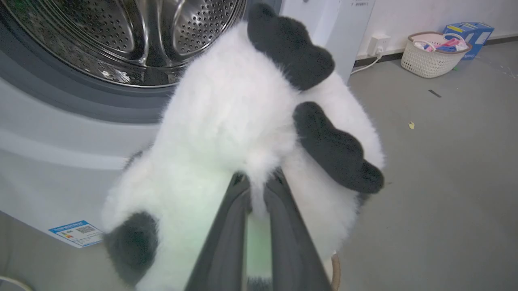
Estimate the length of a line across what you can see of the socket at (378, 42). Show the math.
Physical span ~ 10.5 cm
Edge pixels: (374, 55), (382, 34)
Span in the image = sqrt((382 - 374)**2 + (55 - 34)**2) = 22 px
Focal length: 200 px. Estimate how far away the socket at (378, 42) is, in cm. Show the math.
Depth = focal length * physical span / span in the image = 200 * 10.5 / 22 = 95.5 cm
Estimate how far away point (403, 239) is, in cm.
47.4
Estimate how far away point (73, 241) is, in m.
0.404
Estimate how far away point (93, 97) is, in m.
0.260
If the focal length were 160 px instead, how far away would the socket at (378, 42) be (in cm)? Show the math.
Depth = focal length * physical span / span in the image = 160 * 10.5 / 22 = 76.4 cm
